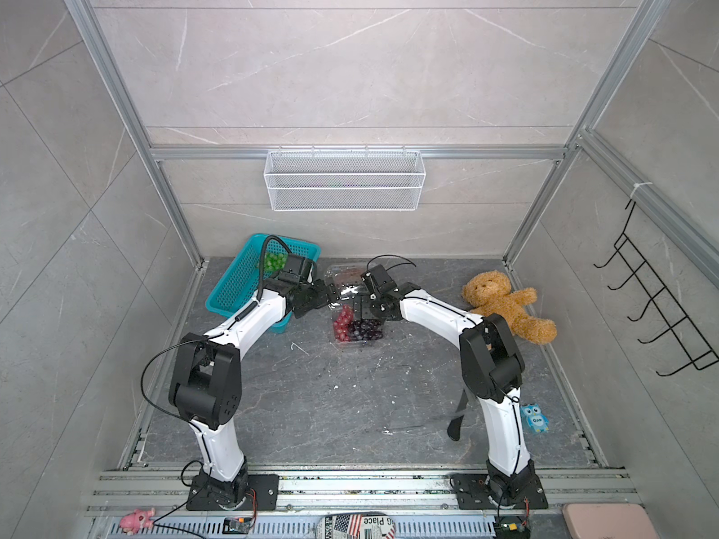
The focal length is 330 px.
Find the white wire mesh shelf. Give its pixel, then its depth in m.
(296, 185), 0.955 m
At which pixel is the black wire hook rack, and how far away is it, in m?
(689, 348), 0.624 m
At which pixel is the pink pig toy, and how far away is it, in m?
(131, 523), 0.694 m
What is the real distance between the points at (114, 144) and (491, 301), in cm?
113.4
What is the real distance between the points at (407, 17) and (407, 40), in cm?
4.1
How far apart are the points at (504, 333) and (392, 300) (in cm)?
23.9
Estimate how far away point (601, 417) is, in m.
0.859
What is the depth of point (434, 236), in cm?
119.2
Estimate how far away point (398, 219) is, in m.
1.128
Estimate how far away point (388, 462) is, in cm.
79.8
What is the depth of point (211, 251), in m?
1.232
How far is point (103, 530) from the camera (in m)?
0.717
